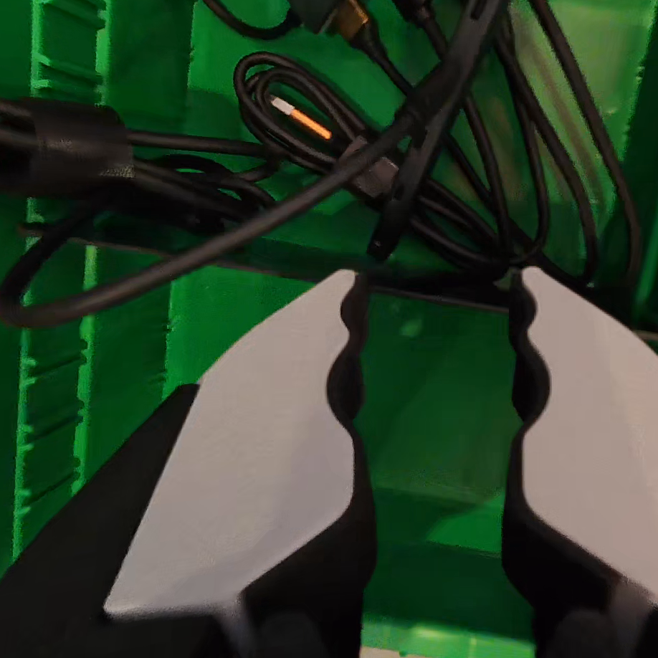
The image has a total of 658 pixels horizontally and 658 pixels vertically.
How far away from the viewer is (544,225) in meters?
0.21

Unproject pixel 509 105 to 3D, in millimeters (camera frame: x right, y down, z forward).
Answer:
(76, -92, 223)

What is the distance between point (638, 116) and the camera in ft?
0.67

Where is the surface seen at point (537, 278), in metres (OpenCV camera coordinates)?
(0.045, -0.011, 0.116)

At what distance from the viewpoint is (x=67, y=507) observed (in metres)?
0.08

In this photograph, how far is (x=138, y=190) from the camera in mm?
179

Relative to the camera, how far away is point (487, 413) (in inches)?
9.91

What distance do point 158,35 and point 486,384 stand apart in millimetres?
189

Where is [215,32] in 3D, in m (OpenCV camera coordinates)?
(-0.042, -0.121, 0.245)

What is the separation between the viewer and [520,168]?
0.742 feet

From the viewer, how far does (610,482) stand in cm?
7.1

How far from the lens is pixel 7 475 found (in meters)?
0.21

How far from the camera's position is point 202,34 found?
247 millimetres
